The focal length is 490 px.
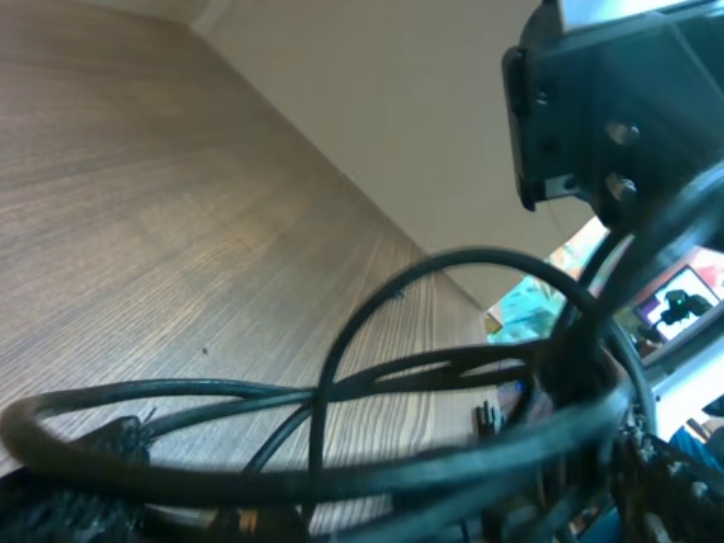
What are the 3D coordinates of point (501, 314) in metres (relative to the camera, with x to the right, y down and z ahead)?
(0.304, 0.093, 1.049)

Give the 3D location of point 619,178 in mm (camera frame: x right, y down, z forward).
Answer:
(86, -31, 158)

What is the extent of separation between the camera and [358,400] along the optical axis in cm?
47.0

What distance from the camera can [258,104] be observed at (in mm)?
862

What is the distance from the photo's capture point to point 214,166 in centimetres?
58.9

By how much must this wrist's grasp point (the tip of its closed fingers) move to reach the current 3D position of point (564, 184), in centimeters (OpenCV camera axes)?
(7.2, -6.7, 8.5)

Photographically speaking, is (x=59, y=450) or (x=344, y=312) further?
(x=344, y=312)

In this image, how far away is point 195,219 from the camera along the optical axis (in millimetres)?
483

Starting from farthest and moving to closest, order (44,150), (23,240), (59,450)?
(44,150) → (23,240) → (59,450)

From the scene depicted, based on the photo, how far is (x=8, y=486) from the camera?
0.220ft

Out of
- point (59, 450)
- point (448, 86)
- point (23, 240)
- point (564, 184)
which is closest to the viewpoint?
point (59, 450)

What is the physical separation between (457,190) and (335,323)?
474 millimetres

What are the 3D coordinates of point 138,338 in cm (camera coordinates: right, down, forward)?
(-15.1, 4.5, 33.8)

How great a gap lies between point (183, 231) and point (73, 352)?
0.589ft

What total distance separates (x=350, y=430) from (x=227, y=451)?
0.435 feet

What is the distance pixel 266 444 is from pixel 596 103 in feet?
0.973

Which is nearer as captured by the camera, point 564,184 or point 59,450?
point 59,450

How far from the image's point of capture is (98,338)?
31.7cm

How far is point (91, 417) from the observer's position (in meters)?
0.278

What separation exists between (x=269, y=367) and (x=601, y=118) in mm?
327

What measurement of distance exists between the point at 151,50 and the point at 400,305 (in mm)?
496

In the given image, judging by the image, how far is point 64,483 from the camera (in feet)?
0.242

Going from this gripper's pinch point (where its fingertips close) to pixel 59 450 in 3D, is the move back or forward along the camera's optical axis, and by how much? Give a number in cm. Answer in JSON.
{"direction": "back", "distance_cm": 1.9}

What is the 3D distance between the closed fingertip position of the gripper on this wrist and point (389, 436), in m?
0.392

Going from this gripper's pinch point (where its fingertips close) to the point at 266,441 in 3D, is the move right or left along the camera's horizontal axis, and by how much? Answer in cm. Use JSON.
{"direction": "left", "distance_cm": 7.2}

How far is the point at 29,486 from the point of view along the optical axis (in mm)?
69
